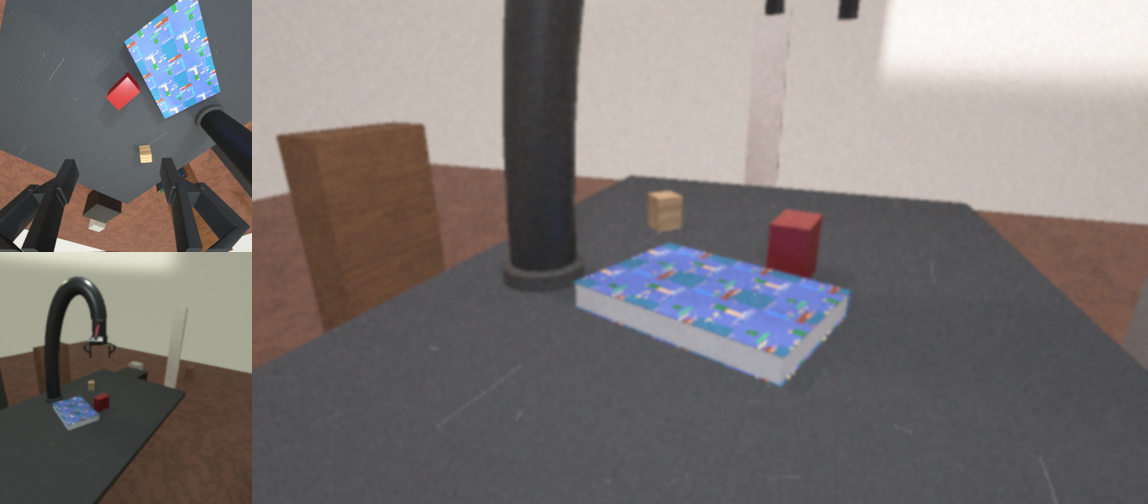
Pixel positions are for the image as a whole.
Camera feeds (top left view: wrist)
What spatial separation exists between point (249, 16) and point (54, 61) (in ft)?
1.521

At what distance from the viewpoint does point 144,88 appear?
1.200 feet

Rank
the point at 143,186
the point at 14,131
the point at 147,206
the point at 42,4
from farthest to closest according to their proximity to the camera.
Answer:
1. the point at 147,206
2. the point at 143,186
3. the point at 14,131
4. the point at 42,4

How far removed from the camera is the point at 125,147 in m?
0.484

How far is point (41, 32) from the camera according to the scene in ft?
0.991

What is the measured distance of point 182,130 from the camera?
43.8 centimetres

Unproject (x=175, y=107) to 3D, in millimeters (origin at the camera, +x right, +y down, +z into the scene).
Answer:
(142, -52, 365)

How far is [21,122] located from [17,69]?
0.176 metres

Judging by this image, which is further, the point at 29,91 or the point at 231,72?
the point at 29,91

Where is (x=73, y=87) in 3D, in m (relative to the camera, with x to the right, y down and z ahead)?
(-0.153, -0.111, 0.368)

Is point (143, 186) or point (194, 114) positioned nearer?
point (194, 114)

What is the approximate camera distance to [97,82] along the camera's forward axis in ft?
1.180

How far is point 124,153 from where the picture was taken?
50.0cm

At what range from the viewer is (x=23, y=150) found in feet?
1.652

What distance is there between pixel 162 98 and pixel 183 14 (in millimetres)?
177

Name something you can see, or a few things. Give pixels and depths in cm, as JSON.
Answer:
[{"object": "block", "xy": [123, 91], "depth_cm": 29.9}, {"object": "book", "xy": [175, 58], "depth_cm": 30.0}]

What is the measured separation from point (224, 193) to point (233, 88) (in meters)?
2.598

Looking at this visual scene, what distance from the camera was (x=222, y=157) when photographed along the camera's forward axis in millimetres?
1450
